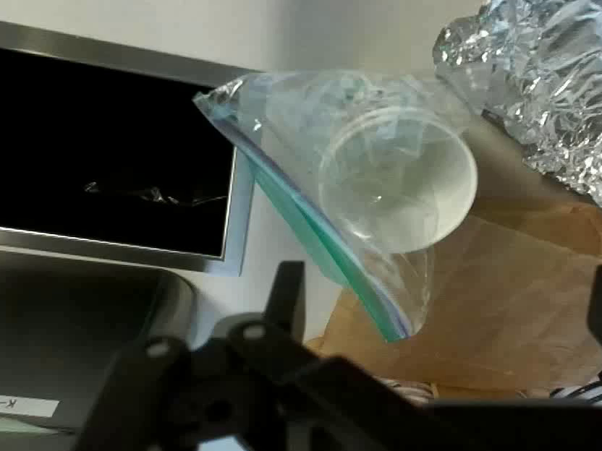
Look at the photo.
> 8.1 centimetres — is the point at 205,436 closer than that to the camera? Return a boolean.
false
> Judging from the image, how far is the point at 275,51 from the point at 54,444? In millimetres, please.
About 309 millimetres apart.
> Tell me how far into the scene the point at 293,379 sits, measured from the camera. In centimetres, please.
I'd say 9.3 centimetres.
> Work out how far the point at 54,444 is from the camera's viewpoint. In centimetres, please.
Depth: 37.4 centimetres.
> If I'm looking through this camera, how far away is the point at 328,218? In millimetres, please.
Somewhere near 277 millimetres.
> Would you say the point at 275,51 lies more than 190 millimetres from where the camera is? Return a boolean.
true
